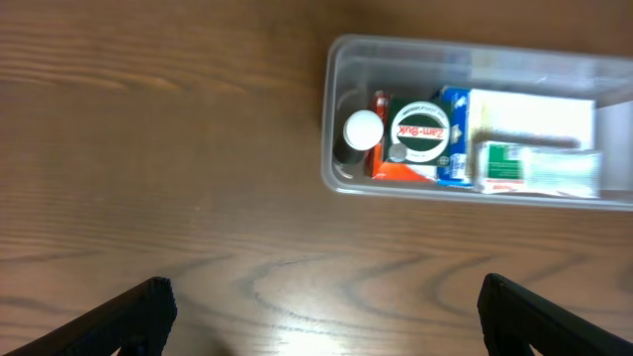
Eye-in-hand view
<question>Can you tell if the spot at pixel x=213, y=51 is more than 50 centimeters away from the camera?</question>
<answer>No</answer>
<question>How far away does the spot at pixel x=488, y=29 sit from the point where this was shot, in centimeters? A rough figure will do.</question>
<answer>About 37 centimeters</answer>
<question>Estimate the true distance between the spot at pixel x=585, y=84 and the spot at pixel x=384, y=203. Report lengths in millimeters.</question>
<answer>About 238 millimeters</answer>
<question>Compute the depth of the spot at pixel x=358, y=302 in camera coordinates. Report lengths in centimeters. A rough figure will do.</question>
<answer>About 36 centimeters</answer>
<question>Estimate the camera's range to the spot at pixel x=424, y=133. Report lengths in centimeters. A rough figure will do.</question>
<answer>About 30 centimeters</answer>
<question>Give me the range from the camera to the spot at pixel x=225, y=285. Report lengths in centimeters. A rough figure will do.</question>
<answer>About 35 centimeters</answer>
